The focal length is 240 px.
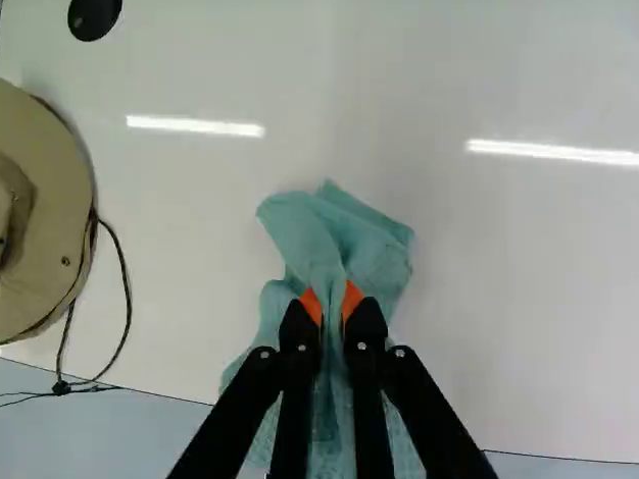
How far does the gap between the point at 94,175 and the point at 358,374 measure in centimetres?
40.8

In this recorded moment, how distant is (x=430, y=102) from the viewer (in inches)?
10.27

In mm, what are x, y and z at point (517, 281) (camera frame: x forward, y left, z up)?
(243, -208, -45)

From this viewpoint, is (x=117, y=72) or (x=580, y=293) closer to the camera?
(x=580, y=293)

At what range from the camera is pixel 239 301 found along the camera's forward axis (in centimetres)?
29.4

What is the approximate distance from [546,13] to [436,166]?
0.198 metres

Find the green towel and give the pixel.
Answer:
(379,245)

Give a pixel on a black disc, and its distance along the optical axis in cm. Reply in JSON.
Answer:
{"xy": [95, 15], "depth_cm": 32.7}

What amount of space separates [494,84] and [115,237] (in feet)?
1.573

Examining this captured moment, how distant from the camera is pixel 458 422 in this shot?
8.7 cm

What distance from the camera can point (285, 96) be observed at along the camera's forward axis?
28.7cm

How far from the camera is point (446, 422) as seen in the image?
0.087 metres

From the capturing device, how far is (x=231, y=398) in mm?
100

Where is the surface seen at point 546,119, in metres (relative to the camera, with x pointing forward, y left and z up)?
(0.241, -0.235, 0.124)

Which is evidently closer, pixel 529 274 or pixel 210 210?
pixel 529 274

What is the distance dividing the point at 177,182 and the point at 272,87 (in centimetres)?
16.1

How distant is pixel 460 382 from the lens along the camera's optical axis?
0.251m

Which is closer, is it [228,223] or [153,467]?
[228,223]

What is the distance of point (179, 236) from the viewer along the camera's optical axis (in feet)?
1.012
